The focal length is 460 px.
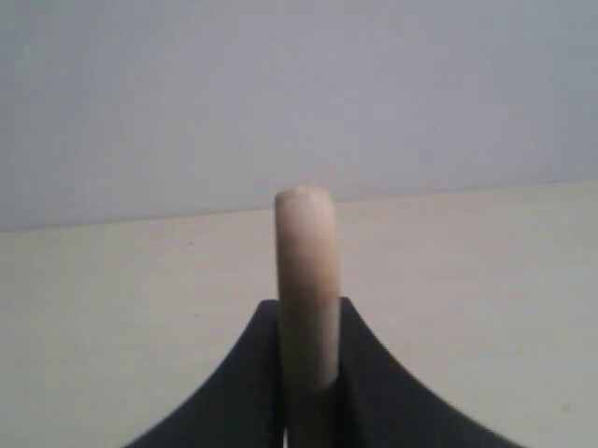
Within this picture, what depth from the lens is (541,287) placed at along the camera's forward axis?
375mm

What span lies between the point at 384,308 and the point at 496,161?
26.0 cm

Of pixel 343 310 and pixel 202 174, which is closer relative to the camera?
pixel 343 310

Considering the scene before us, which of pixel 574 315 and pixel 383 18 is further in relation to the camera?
pixel 383 18

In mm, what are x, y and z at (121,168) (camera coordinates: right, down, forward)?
(-187, -41, 491)

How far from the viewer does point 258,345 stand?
9.2 centimetres

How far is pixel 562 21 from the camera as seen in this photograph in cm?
45.2

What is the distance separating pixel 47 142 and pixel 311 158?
27.1cm

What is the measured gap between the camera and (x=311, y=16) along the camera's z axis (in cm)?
43.0

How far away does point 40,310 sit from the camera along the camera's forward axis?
39.2 centimetres

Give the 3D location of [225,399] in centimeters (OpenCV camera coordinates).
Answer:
(-1.1, 3.1, 7.4)

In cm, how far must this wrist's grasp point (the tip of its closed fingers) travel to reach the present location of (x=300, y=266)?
4.5

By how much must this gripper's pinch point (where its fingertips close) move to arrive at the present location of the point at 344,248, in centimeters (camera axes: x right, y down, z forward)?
(4.3, 0.6, 31.8)

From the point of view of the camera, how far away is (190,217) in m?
0.514

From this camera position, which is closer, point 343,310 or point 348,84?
point 343,310

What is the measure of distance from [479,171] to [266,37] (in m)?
0.280

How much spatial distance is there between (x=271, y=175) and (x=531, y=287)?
273 mm

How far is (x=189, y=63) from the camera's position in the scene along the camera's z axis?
442 millimetres

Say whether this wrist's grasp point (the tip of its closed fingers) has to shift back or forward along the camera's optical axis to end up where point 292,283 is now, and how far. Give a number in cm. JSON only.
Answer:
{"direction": "back", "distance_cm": 3.8}

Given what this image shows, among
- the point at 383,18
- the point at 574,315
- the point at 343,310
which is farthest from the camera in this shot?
the point at 383,18

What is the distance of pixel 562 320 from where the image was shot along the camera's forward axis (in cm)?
34.0

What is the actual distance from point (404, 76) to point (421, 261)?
0.618 ft

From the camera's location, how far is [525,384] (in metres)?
0.293

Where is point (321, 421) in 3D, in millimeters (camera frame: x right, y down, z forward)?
(5, 41, 88)

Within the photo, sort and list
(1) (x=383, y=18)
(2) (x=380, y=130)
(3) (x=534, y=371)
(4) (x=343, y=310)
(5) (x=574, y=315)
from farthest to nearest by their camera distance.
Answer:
(2) (x=380, y=130), (1) (x=383, y=18), (5) (x=574, y=315), (3) (x=534, y=371), (4) (x=343, y=310)

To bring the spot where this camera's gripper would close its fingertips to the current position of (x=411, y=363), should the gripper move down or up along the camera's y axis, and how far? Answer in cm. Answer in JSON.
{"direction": "down", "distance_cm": 7.2}

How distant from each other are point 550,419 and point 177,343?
0.248 metres
